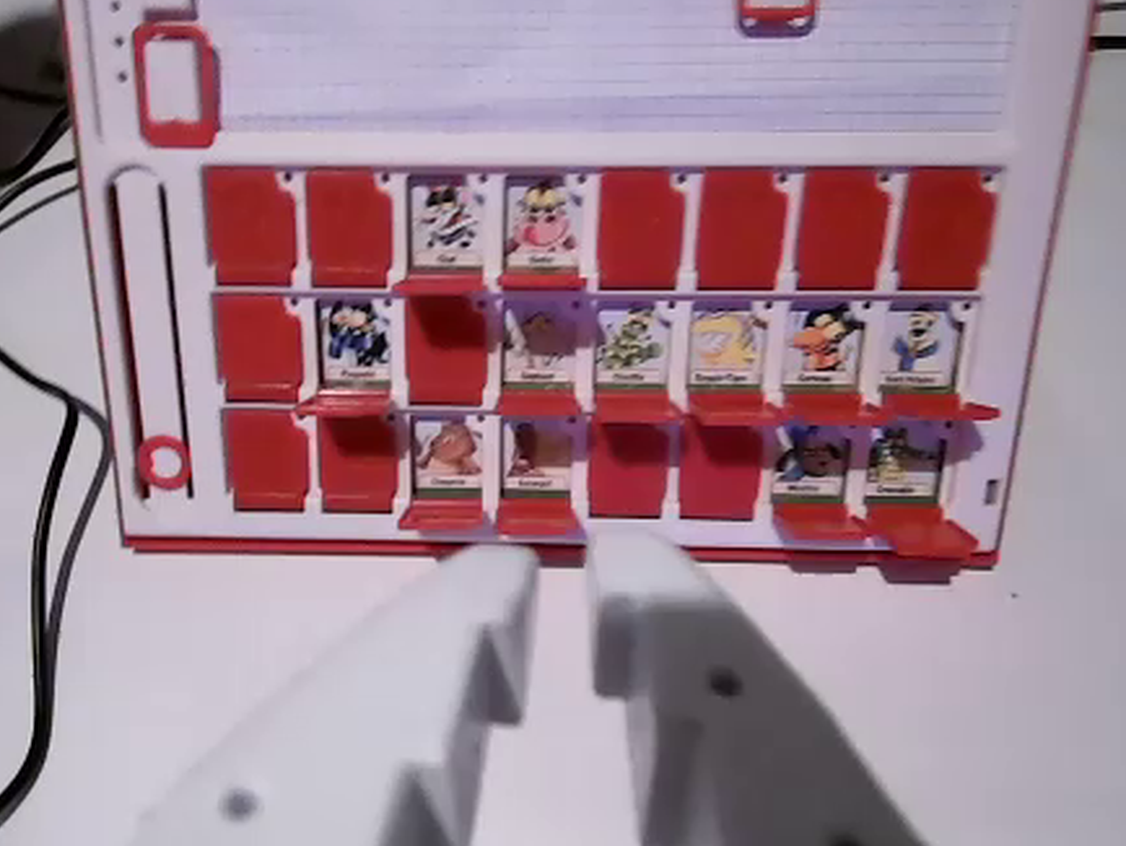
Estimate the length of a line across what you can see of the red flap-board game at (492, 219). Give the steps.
Real size ≈ 30.3 cm
Edge pixels: (86, 219), (1054, 219)
Apparent size = 1054 - 86 = 968 px
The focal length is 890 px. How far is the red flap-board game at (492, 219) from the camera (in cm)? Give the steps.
Depth = focal length · real size / apparent size = 890 · 30.3 / 968 = 27.9 cm
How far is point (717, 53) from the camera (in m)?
0.268
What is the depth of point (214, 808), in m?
0.065
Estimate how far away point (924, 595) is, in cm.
31.3
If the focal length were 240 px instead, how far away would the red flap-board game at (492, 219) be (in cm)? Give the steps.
Depth = focal length · real size / apparent size = 240 · 30.3 / 968 = 7.5 cm
